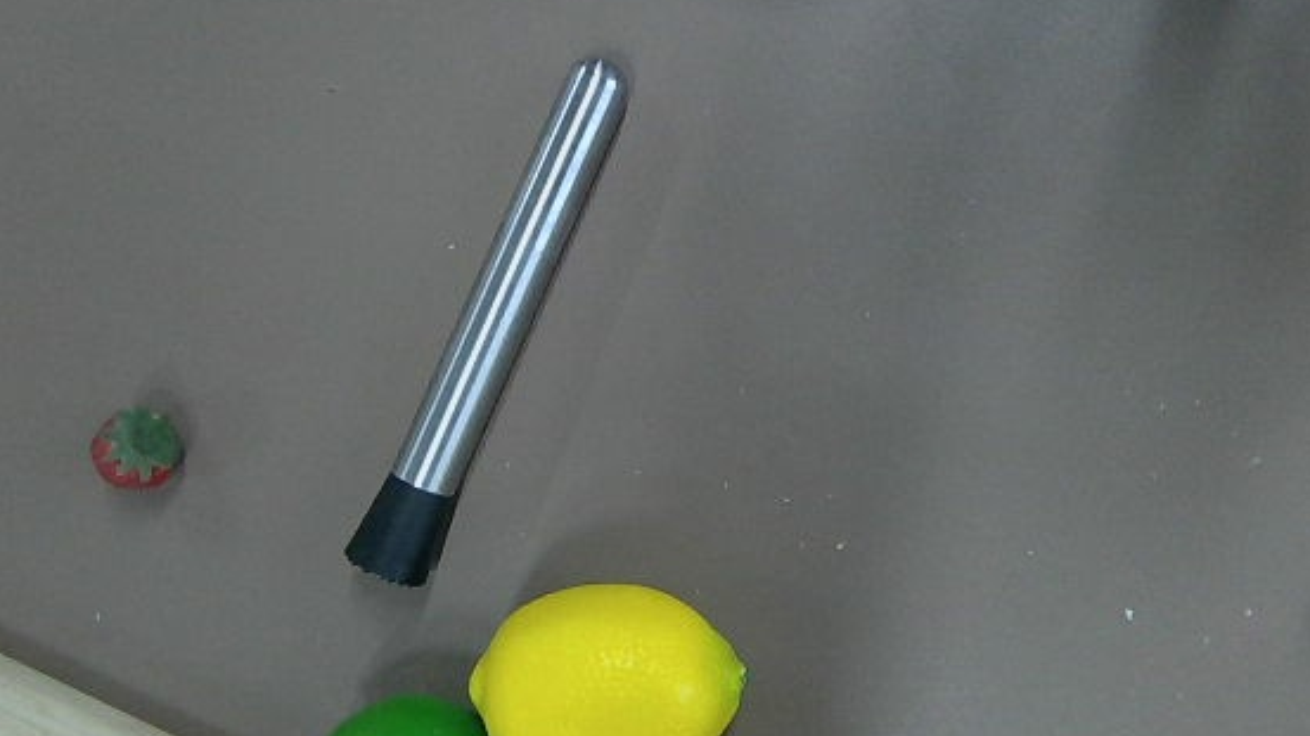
A gripper closing on the strawberry at 133,448 needs an opening of about 3 cm.
A string stretched from the strawberry at 133,448 to the lemon at 602,689 would measure 21 cm.
